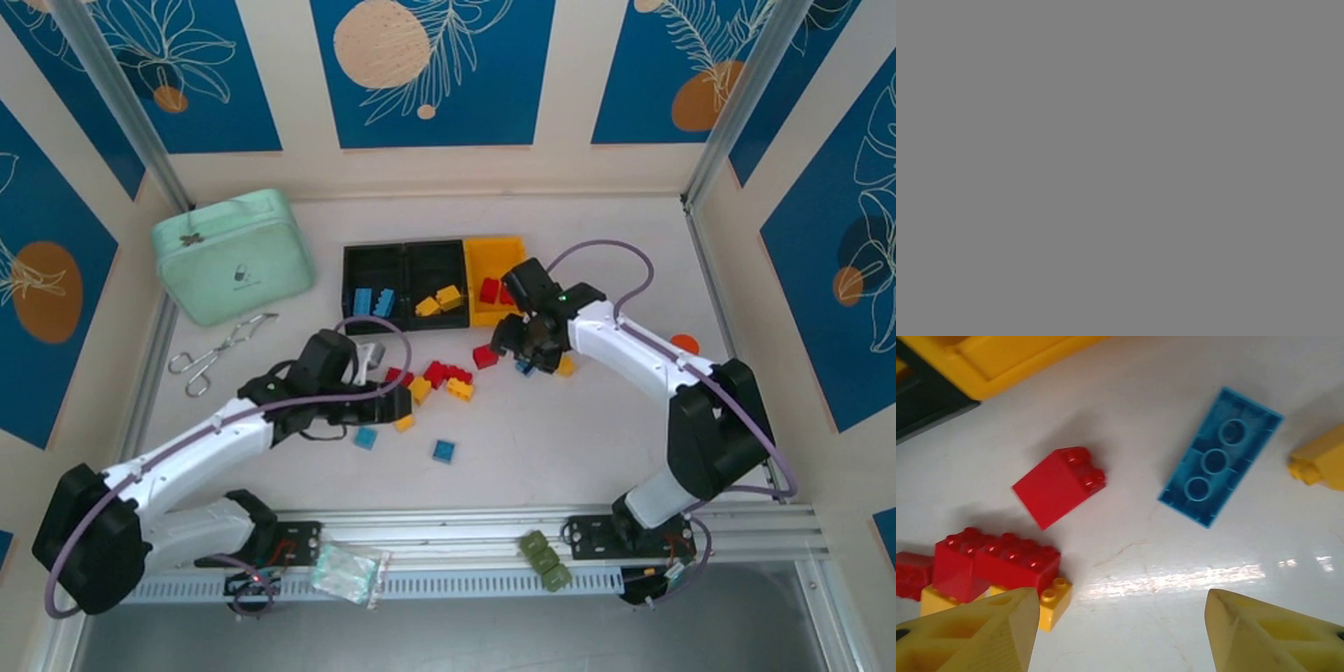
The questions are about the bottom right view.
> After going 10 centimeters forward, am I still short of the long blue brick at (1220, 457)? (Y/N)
N
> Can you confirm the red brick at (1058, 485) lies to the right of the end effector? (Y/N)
N
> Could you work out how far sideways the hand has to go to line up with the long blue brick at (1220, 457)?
right 4.9 centimeters
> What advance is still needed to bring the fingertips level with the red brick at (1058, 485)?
around 7.1 centimeters
